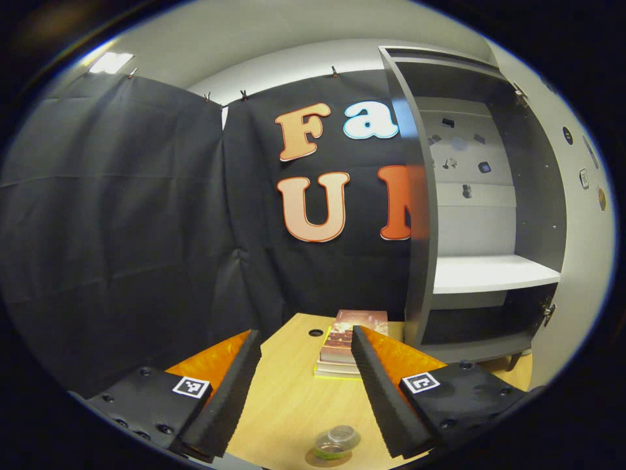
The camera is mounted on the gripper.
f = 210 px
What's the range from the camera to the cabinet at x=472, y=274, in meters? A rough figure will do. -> Its depth is about 0.36 m.
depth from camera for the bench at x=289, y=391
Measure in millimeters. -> Estimated at 393 mm.
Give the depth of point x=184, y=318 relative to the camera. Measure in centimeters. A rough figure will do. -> That's 66 cm.
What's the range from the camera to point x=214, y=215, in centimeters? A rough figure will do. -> Somewhere near 85 cm.
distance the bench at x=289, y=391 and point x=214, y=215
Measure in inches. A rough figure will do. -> The distance is about 32 in.
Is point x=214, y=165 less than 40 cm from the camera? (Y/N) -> N.
